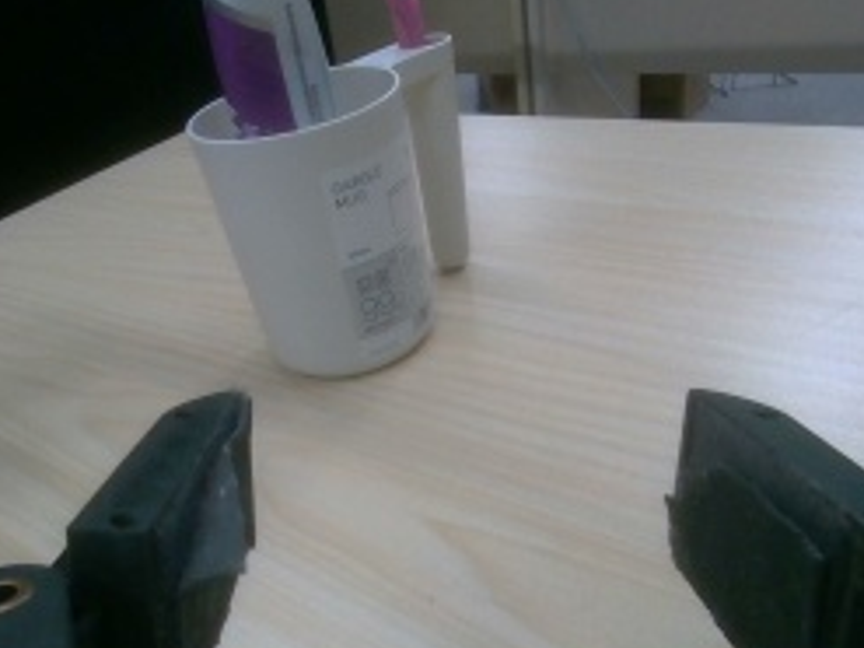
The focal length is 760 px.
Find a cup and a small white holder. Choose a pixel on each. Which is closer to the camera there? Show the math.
Cup: pixel (316, 190), depth ~ 24.3 cm
Small white holder: pixel (425, 64), depth ~ 28.6 cm
Depths: 24.3 < 28.6
Closer to the camera: cup
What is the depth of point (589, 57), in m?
1.609
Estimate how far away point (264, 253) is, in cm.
26.5
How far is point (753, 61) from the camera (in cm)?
144.2
